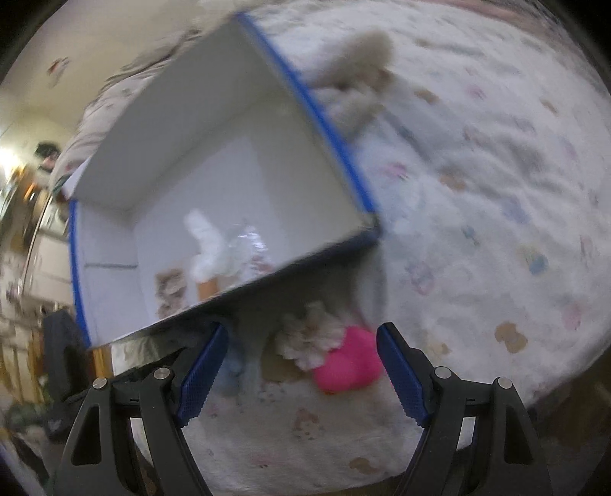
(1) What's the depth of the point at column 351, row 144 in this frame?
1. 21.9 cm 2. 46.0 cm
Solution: 1
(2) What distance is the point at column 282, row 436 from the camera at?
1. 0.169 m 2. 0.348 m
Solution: 1
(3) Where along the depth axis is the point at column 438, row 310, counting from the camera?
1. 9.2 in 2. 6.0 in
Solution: 2
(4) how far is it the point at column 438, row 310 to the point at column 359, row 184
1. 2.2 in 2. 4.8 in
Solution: 2
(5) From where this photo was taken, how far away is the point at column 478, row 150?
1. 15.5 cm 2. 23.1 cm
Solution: 1
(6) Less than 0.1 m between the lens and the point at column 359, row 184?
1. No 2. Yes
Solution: 2
